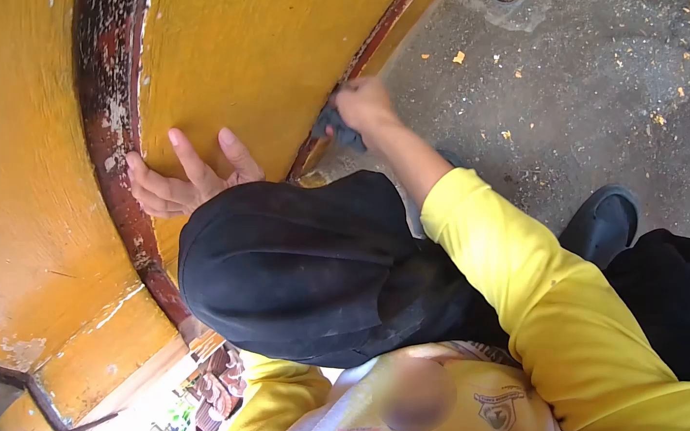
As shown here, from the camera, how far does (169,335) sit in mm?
340

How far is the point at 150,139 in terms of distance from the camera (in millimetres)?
188

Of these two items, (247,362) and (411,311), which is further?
(247,362)

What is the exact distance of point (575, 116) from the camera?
310mm

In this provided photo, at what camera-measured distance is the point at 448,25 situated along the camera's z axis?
1.148 feet

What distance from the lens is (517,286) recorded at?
0.230m

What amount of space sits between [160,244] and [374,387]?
0.296 m

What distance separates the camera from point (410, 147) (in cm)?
31.1

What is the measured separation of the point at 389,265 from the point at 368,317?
68 millimetres

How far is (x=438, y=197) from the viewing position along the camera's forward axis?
0.941ft

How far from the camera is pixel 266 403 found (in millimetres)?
273

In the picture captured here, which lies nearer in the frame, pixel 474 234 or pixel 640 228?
pixel 474 234

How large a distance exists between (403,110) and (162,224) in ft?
1.308

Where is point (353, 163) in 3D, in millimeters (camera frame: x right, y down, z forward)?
(17, -103, 591)

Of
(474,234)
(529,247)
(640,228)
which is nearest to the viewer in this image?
(529,247)

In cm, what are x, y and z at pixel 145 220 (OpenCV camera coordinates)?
(-23.3, 1.1, 29.0)

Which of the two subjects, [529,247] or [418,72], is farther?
[418,72]

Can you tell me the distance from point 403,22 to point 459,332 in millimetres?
389

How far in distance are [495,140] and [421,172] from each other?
19.3cm

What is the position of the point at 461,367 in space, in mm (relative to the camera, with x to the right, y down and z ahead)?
(101, 144, 235)

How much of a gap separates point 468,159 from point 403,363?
0.331m

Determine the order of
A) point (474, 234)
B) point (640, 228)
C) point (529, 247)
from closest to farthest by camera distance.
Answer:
point (529, 247), point (474, 234), point (640, 228)

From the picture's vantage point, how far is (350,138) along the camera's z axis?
0.375 metres
